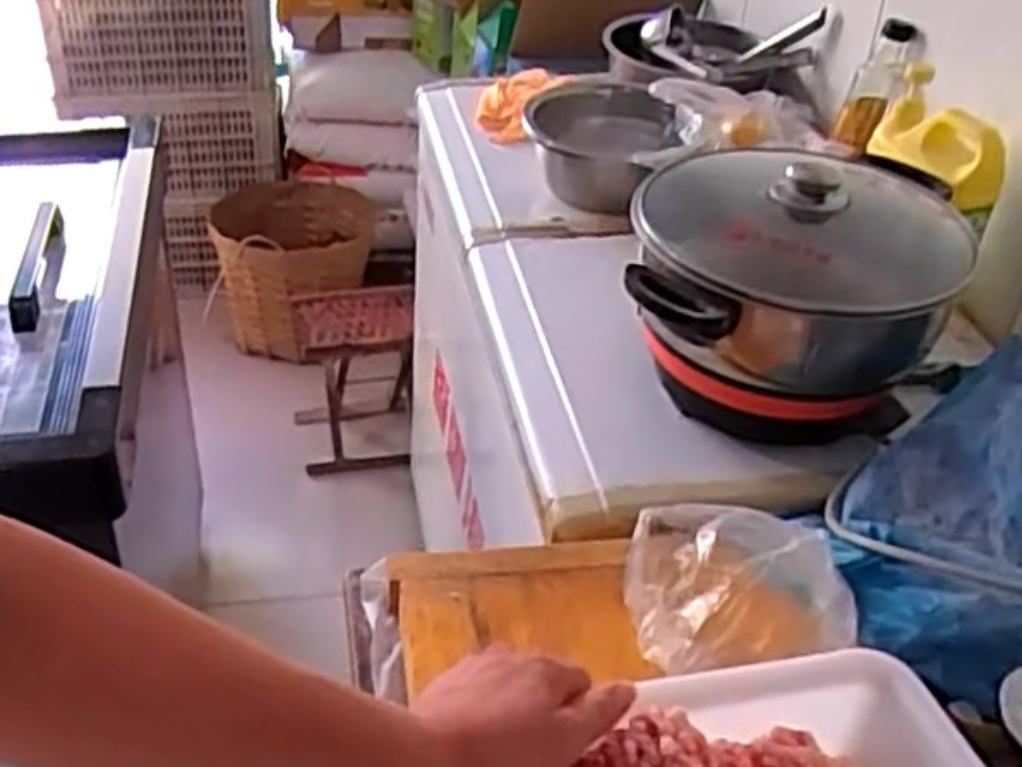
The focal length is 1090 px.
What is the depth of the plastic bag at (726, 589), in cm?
81.0
